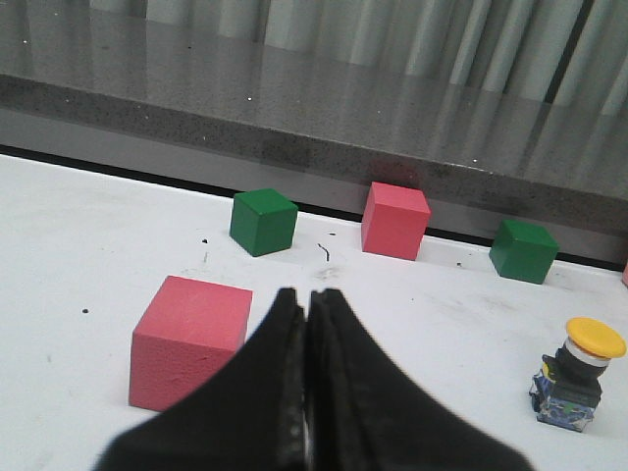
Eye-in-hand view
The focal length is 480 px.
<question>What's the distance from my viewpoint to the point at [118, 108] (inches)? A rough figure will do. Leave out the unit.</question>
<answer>22</answer>
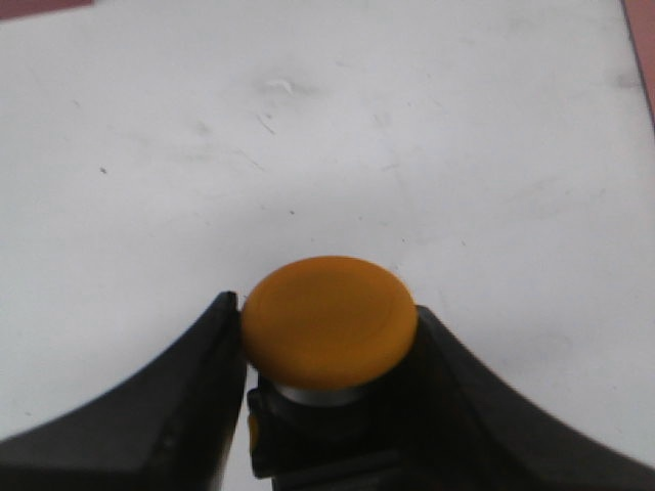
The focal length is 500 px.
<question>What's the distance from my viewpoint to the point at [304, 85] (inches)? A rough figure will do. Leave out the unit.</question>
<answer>10</answer>
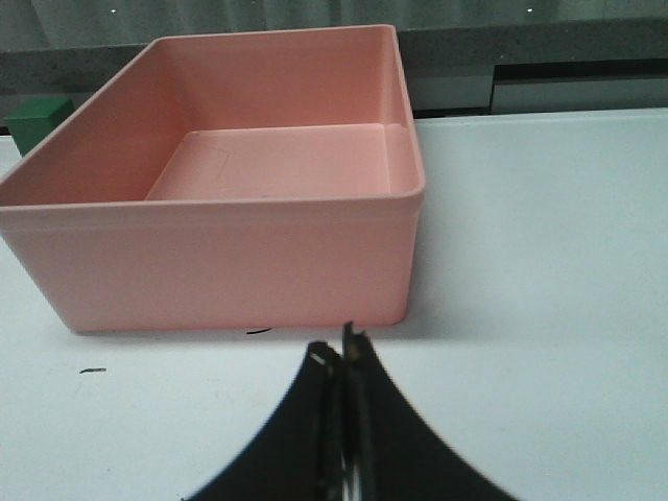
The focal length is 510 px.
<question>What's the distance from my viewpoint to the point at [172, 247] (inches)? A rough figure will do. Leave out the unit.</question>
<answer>11</answer>
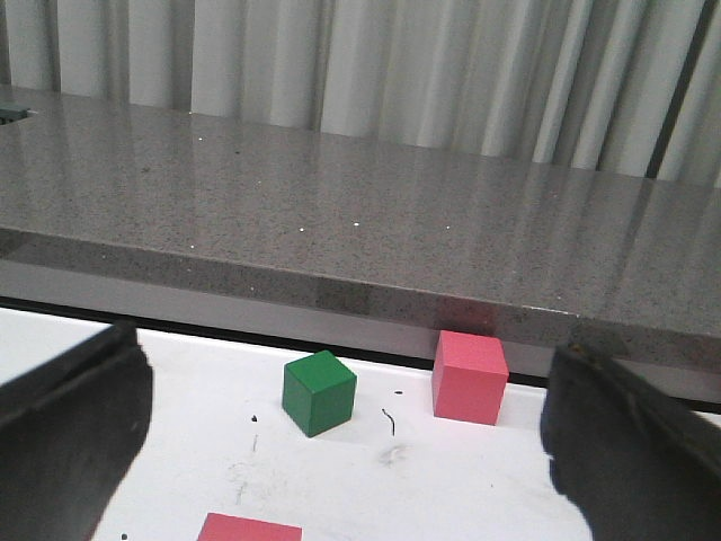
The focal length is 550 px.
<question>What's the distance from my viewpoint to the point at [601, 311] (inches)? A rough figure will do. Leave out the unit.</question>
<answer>22</answer>
